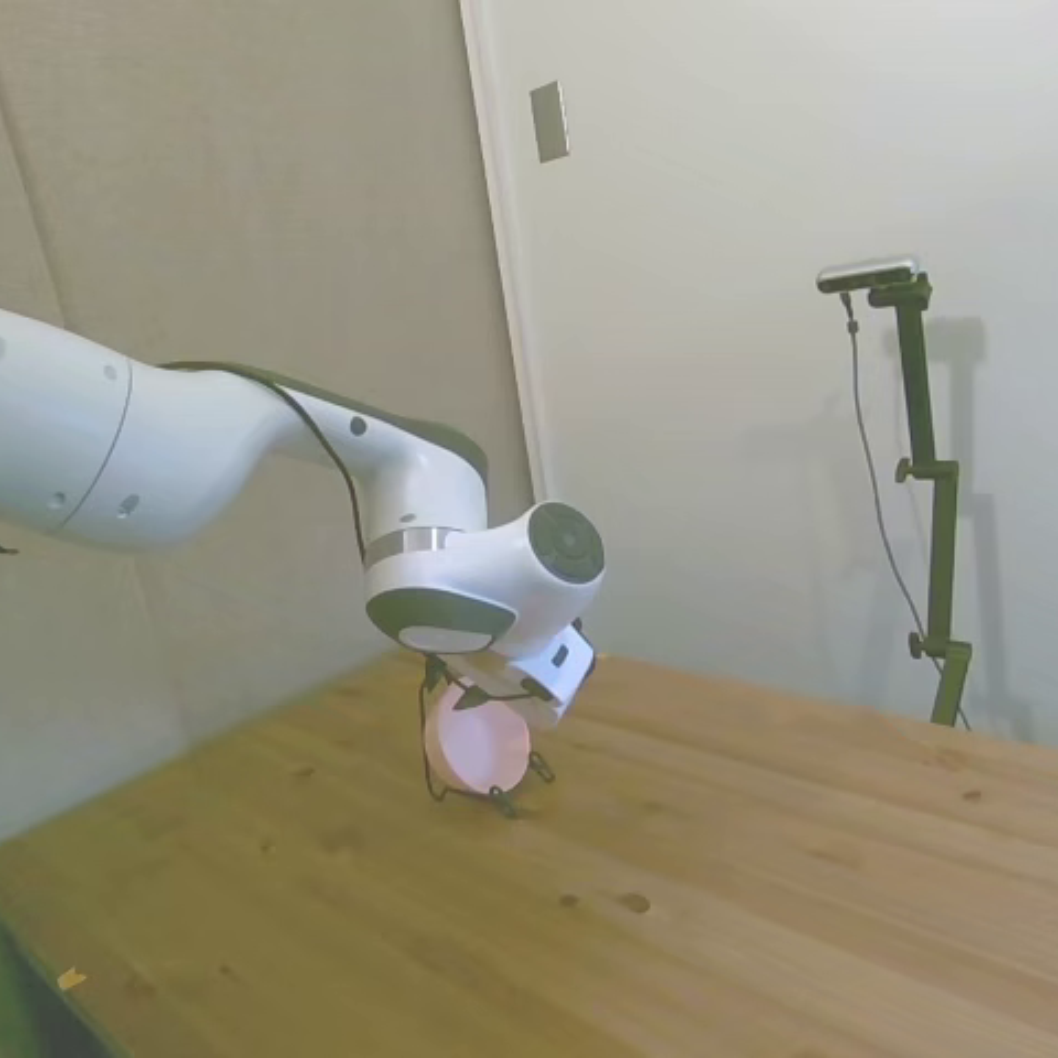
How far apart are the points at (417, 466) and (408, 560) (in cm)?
8.1
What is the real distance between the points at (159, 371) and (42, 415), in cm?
8.1
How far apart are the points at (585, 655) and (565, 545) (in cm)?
17.4
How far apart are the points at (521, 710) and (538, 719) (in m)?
0.019
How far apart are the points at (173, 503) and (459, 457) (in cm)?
24.5
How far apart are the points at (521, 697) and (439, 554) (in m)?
0.229
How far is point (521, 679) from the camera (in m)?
0.748
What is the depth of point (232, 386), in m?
0.538
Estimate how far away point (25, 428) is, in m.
0.422
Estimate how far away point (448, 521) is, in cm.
64.8
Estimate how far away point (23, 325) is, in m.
0.437
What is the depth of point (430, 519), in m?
0.644
